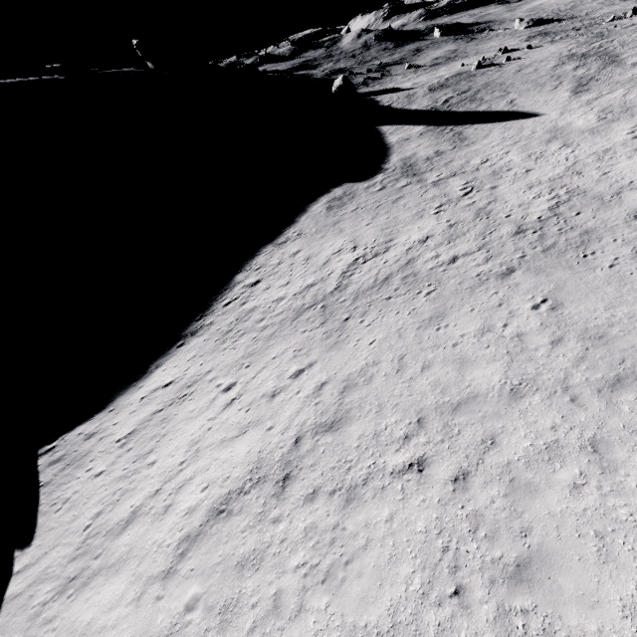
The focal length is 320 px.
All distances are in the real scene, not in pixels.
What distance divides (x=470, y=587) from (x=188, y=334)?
57.1 feet

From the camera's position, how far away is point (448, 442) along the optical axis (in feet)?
29.7

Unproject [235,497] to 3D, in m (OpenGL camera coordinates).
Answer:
(-2.66, -5.71, -10.18)

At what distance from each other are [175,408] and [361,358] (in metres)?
8.96

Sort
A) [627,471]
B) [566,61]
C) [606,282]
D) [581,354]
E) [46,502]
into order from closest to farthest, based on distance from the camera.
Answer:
[627,471] < [581,354] < [606,282] < [46,502] < [566,61]

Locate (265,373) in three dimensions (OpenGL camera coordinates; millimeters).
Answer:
(-2414, -2504, -14438)

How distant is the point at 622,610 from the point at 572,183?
2093cm

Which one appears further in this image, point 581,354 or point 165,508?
point 165,508

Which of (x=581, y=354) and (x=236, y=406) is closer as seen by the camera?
(x=581, y=354)

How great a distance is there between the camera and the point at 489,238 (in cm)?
1664

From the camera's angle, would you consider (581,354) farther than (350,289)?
No

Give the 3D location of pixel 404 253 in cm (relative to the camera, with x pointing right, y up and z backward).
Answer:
(491, 372, -1817)

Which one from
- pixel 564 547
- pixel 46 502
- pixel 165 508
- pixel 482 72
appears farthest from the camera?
pixel 482 72

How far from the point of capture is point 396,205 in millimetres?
23969

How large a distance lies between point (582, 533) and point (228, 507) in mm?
9096

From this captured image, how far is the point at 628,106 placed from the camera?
82.3ft

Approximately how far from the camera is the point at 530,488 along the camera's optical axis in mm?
7551

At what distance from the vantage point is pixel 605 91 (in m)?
28.9

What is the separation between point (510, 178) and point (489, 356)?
57.6 feet

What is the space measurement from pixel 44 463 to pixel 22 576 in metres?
4.98

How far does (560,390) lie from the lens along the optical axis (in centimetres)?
913

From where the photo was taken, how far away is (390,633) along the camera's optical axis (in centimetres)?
643

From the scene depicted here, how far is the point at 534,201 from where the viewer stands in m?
18.4
